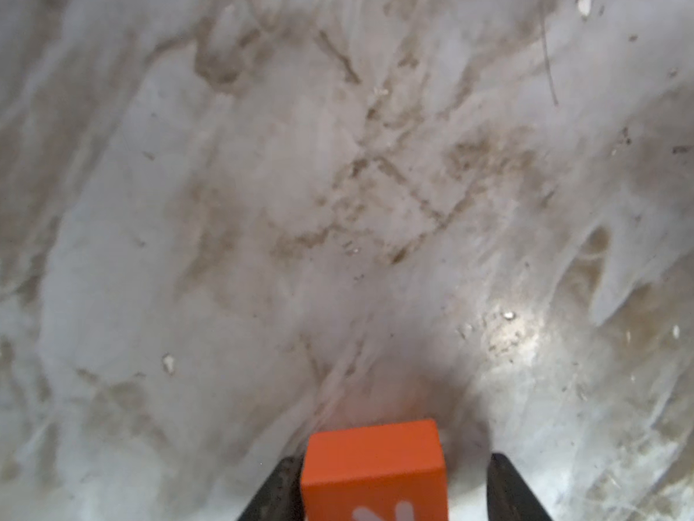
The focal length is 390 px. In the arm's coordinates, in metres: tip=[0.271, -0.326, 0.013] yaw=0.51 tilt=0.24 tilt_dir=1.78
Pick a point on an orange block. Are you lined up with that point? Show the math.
Orange block: pixel (373, 471)
Going straight down, the gripper lands at: (396, 473)
Error right in the picture ≈ -0.006 m
Error up in the picture ≈ 0.011 m
Picture right, in the arm's axes = (cos(yaw), sin(yaw)) = (cos(0.51), sin(0.51)) = (0.873, 0.488)
Picture up, in the arm's axes = (-sin(yaw), cos(yaw)) = (-0.488, 0.873)
Move = error right * picture right + error up * picture up = -0.006 * (0.873, 0.488) + 0.011 * (-0.488, 0.873) = (-0.011, 0.007) m
New position = tip + move = (0.271, -0.326) + (-0.011, 0.007) = (0.260, -0.319) m
Length of the move = sqrt((-0.011)^2 + 0.007^2) = 0.013 m
Lined up (within 0.02 m)? 0.013 < 0.02, so yes
